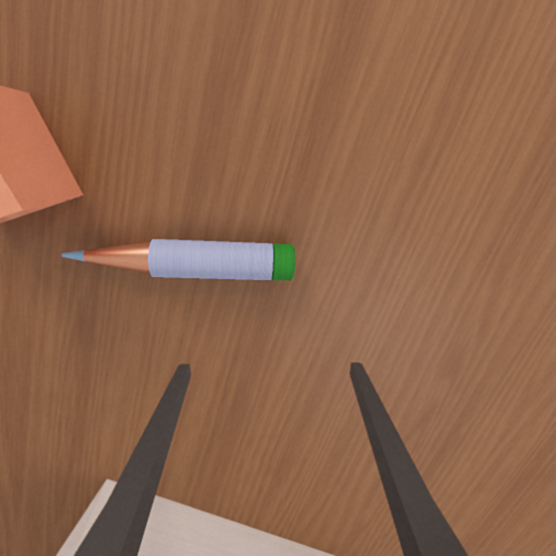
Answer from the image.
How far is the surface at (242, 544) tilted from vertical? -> roughly 0°
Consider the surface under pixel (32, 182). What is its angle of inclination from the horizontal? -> roughly 90°
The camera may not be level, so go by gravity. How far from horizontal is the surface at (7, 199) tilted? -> roughly 2°
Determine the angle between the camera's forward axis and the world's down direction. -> roughly 22°
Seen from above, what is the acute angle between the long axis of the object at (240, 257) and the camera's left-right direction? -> roughly 4°
